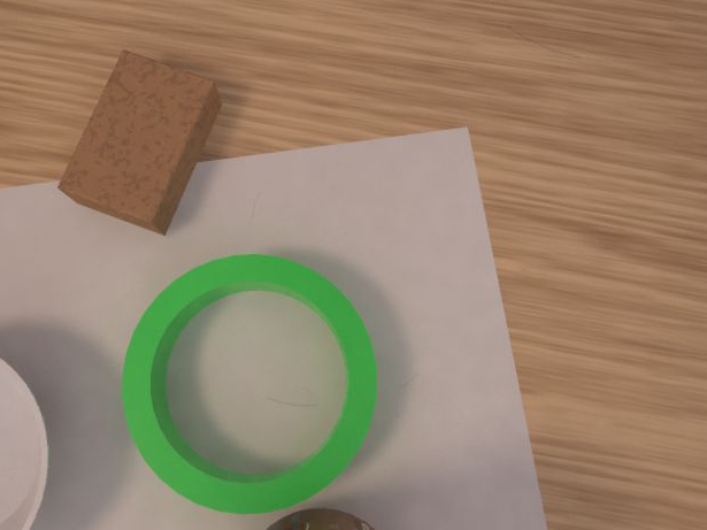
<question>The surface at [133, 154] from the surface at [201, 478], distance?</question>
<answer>5.2 inches.</answer>
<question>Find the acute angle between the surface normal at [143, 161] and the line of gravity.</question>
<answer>0°.</answer>
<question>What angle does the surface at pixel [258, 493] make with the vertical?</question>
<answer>90°.</answer>
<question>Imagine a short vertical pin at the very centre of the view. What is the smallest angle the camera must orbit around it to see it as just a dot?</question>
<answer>12°.</answer>
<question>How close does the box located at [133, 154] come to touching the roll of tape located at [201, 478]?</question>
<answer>1.0 inches.</answer>
